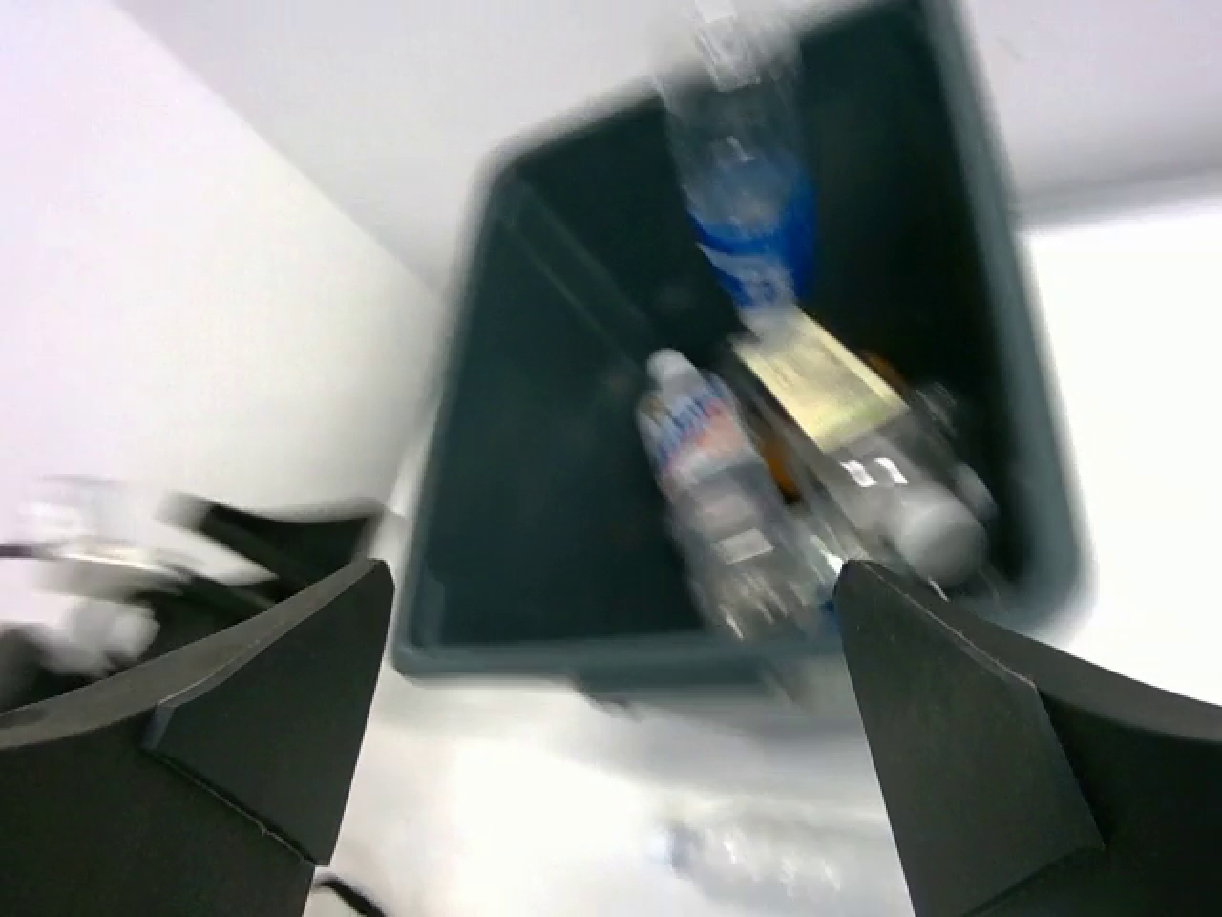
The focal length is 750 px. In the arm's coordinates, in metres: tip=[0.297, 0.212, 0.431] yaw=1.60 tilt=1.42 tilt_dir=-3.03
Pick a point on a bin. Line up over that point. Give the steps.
Bin: at (556, 480)
Spot straight below the gripper: (960, 807)
Offset right in the picture ≈ -0.156 m
Offset up in the picture ≈ 0.171 m
Picture right, in the arm's axes = (cos(yaw), sin(yaw)) = (cos(1.60), sin(1.60)) = (-0.029, 1.000)
Picture up, in the arm's axes = (-sin(yaw), cos(yaw)) = (-1.000, -0.029)
Move = offset right × picture right + offset up × picture up = -0.156 × (-0.029, 1.000) + 0.171 × (-1.000, -0.029) = (-0.166, -0.161) m
Target = tip + move = (0.297, 0.212) + (-0.166, -0.161) = (0.131, 0.051) m
Distance to move = √((-0.166)² + (-0.161)²) = 0.231 m
Lined up already (within 0.02 m)? 0.231 ≥ 0.02, so no
